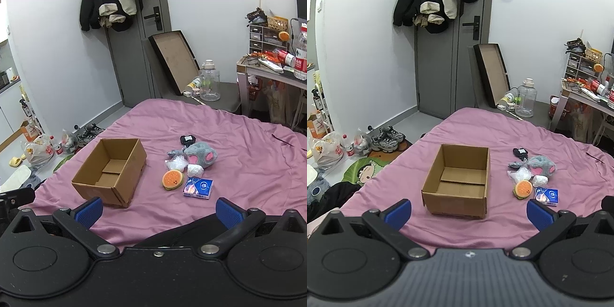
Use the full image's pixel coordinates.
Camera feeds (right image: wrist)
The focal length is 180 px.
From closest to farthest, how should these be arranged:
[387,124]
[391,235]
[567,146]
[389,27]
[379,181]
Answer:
[391,235]
[379,181]
[567,146]
[389,27]
[387,124]

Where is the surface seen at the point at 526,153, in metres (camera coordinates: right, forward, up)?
(0.246, 0.639, 0.001)

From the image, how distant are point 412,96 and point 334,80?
910mm

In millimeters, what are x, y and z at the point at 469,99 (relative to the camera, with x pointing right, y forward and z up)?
(76, 1526, 477)

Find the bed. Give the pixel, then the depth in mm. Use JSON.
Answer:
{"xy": [495, 132], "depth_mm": 761}

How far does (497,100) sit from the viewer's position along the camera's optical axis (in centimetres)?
107.5

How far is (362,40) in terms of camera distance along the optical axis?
1016 mm

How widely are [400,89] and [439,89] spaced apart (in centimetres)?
38.8

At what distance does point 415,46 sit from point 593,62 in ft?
5.03

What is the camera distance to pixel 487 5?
37.96 inches

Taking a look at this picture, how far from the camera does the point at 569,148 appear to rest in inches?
26.02

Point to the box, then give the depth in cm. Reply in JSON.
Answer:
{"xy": [457, 187], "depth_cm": 52.5}

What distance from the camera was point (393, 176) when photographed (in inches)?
21.82

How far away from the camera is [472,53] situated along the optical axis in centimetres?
89.2

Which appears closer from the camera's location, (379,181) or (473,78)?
(379,181)

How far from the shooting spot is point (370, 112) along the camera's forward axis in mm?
1406

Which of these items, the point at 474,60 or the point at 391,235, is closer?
the point at 391,235

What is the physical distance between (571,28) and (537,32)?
24.3 centimetres

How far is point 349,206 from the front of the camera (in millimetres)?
452
